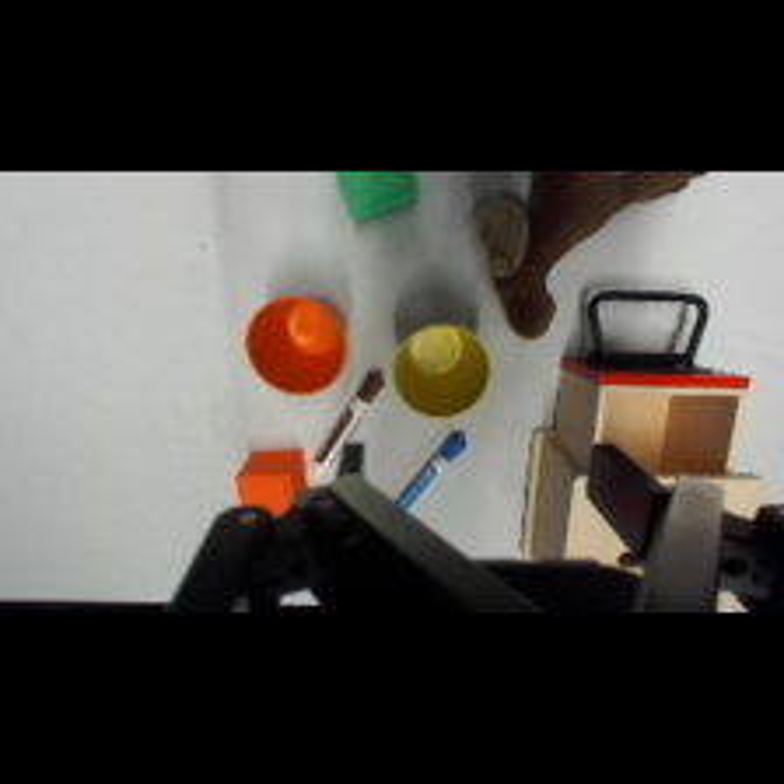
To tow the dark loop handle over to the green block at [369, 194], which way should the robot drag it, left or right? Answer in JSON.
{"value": "left"}
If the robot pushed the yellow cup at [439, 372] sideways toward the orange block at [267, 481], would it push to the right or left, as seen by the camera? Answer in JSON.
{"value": "left"}
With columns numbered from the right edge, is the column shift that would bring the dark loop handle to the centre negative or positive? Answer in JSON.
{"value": "positive"}
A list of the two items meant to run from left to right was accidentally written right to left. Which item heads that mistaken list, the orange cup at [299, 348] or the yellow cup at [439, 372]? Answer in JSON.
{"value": "the yellow cup"}
